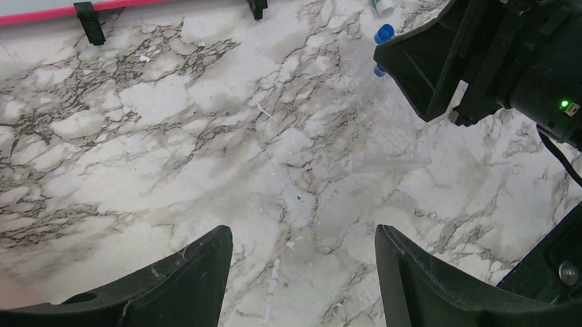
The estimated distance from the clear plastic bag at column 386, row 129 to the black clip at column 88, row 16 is 29.5 centimetres.
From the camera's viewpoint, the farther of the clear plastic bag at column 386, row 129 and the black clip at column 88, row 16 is the clear plastic bag.
